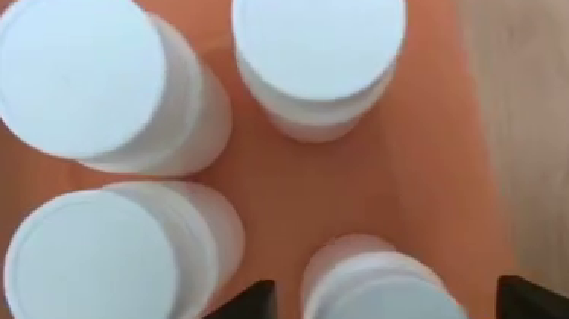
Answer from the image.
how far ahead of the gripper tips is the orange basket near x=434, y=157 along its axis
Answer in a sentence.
It's 71 millimeters.
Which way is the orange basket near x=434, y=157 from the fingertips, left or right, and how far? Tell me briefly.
23 millimeters to the right or so.
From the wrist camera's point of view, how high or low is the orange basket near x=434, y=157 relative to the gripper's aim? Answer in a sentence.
Offset is 13 millimeters up.
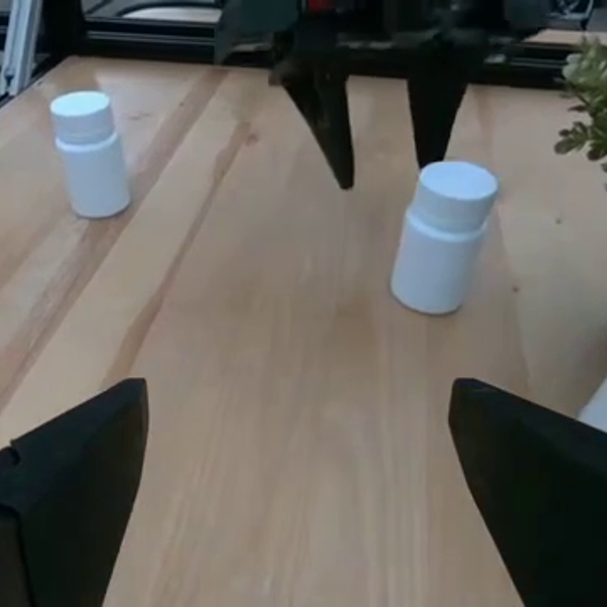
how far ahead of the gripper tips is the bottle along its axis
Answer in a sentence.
It's 157 millimeters.
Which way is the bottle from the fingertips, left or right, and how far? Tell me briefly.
81 millimeters to the right or so.
